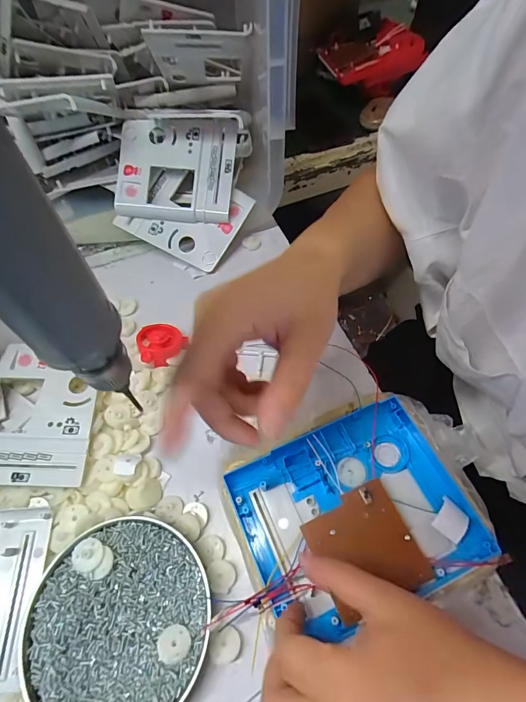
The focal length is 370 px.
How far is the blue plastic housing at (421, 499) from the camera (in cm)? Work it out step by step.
Edges: (253, 586), (463, 473)
True size ~ 18.4 cm
Apparent size = sqrt((463 - 253)**2 + (586 - 473)**2) = 238 px
Depth = focal length * true size / apparent size = 370 * 18.4 / 238 = 28.6 cm
